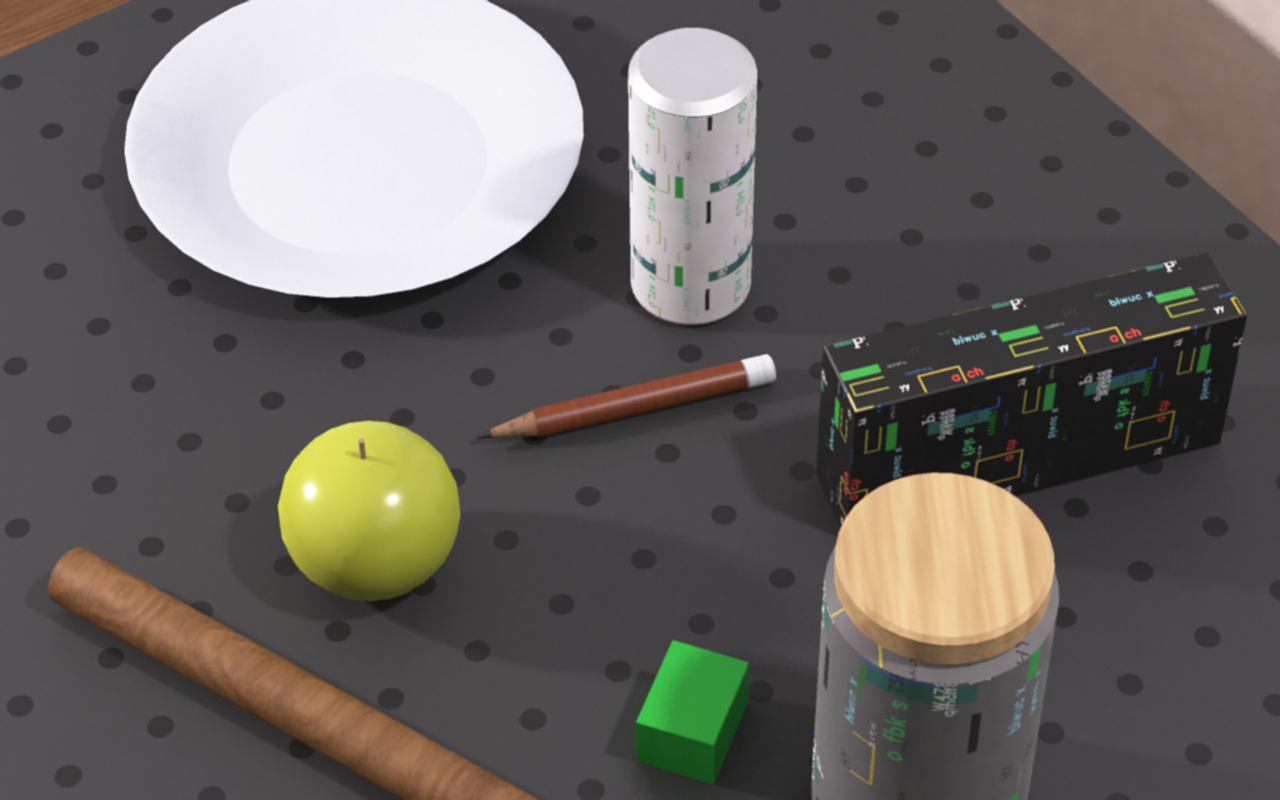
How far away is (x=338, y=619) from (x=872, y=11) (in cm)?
43.5

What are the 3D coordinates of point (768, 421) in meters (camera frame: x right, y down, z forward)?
(0.055, 0.009, 1.313)

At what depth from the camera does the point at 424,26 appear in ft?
4.78

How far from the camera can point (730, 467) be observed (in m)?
1.30

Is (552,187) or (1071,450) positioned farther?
(552,187)

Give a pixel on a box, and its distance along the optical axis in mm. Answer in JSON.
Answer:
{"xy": [1035, 385], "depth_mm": 1232}

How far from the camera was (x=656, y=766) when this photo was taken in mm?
1196

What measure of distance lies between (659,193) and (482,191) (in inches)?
5.35

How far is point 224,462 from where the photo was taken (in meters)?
1.30

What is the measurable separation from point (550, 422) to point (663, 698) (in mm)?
163

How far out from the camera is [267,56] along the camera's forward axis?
1449 mm

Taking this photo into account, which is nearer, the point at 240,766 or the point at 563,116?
the point at 240,766

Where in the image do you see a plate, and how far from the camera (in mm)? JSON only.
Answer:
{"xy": [353, 141], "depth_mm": 1421}

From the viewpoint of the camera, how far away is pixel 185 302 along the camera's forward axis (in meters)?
1.36

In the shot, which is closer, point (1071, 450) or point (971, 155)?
point (1071, 450)

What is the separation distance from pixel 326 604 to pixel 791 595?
190 mm

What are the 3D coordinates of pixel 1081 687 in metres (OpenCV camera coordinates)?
(0.176, 0.114, 1.220)

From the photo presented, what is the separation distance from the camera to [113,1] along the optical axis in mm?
2759

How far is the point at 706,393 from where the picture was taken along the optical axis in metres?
1.31
